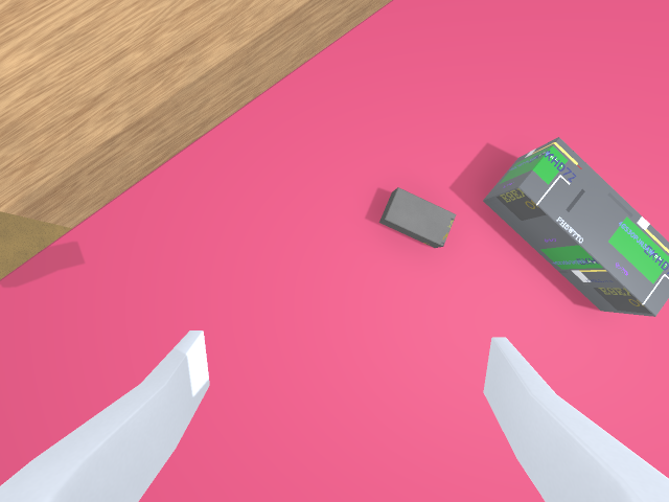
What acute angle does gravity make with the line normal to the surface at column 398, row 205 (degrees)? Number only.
1
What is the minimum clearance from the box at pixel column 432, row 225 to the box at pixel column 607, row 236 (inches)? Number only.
1.9
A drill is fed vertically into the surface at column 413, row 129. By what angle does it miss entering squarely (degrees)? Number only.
0
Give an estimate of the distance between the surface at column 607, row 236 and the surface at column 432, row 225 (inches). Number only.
6.9
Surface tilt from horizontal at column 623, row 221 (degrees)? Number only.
0
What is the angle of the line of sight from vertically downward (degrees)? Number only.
8
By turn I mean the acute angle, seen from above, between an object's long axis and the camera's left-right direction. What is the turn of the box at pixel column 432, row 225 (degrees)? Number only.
23
